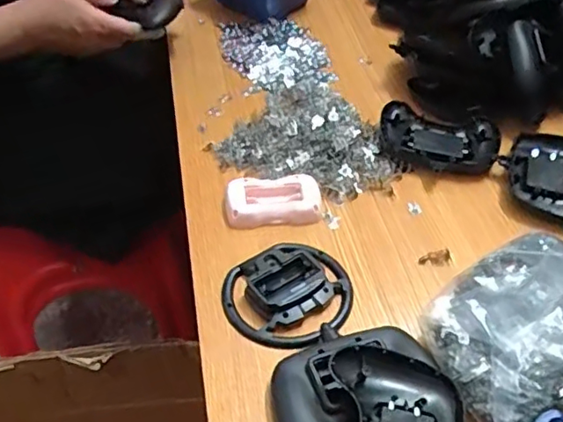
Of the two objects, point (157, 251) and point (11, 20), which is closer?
point (11, 20)

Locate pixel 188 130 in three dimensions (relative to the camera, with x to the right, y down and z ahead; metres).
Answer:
(-0.099, -0.085, 0.630)

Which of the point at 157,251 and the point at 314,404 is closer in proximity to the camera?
the point at 314,404

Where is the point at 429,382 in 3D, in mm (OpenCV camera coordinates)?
(99, 115, 375)

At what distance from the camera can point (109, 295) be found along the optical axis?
134.9cm

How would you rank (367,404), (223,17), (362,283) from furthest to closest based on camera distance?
(223,17) > (362,283) > (367,404)

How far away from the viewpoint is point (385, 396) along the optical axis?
1.229 ft

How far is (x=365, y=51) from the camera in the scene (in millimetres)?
763

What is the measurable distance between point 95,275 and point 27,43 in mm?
351

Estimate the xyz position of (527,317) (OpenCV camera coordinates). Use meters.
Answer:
(0.171, 0.074, 0.393)

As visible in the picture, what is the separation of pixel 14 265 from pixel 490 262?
2.244 feet

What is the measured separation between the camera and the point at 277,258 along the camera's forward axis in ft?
1.565

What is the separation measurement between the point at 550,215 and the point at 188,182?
1.127 ft

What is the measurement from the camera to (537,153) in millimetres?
586

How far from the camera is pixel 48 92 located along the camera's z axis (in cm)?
65.8

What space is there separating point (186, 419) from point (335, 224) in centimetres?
56.2

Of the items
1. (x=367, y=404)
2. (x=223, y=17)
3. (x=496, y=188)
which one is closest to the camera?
(x=367, y=404)

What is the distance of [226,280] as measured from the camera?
47.6 cm

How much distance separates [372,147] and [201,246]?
0.694 ft

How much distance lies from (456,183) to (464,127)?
7.9 cm

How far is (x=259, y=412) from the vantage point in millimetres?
394

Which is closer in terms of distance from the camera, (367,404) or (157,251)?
(367,404)

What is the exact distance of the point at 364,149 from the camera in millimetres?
592
